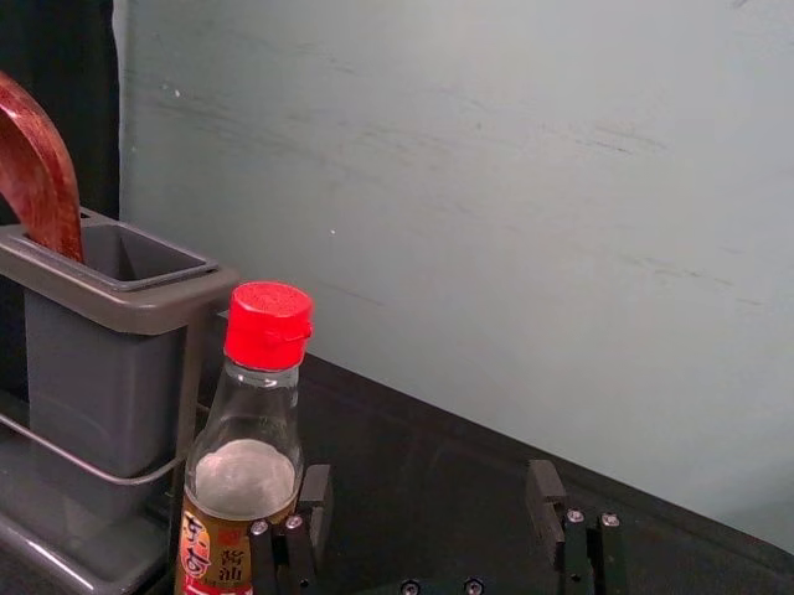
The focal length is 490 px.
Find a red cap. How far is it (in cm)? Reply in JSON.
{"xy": [268, 331], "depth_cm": 16.6}
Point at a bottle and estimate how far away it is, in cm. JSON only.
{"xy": [243, 467], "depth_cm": 18.5}
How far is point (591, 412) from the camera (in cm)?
71.4
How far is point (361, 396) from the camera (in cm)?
44.6
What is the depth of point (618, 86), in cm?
59.0
